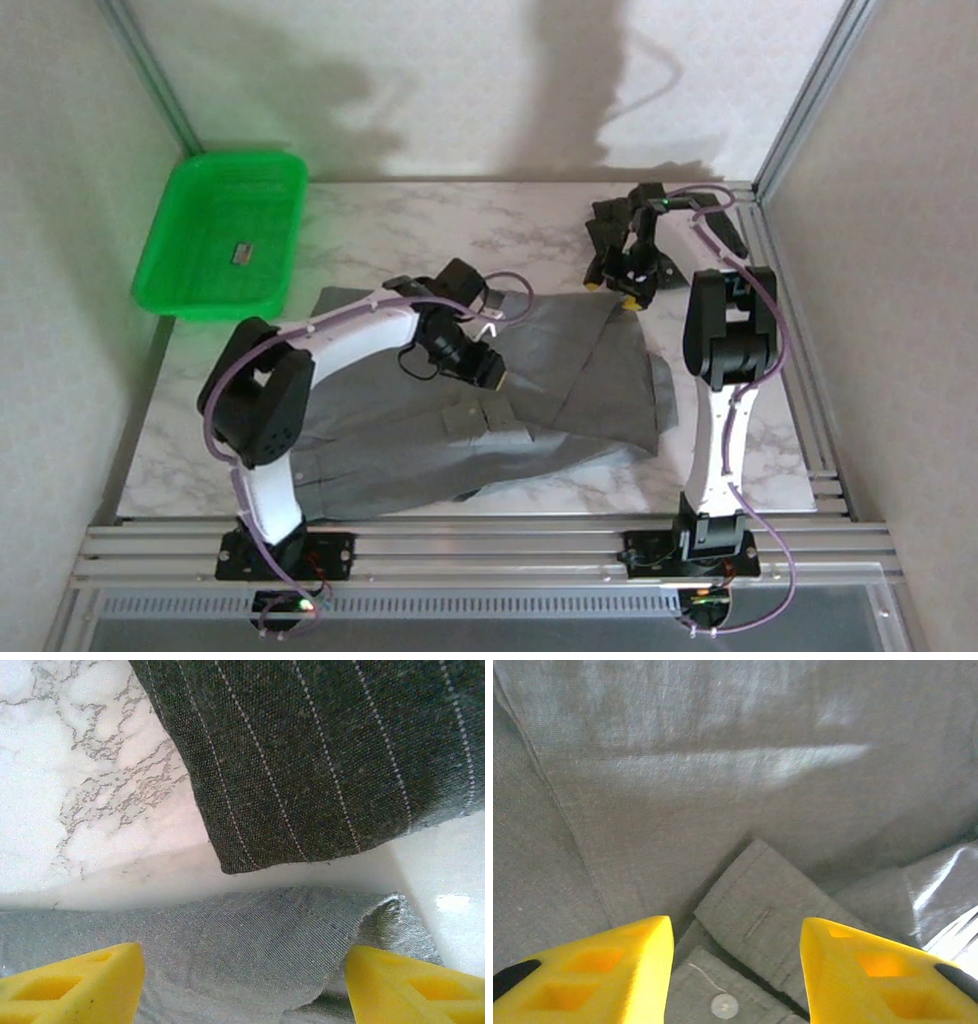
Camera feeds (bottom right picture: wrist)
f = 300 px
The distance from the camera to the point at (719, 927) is 15 centimetres.
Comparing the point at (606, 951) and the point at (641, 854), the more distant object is the point at (641, 854).
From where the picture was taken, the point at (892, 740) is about 17 centimetres away.
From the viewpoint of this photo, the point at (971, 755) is 20 centimetres away.
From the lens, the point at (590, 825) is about 11 centimetres away.
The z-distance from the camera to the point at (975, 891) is 19 centimetres.
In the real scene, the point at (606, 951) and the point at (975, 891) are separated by 22 centimetres, point to point.
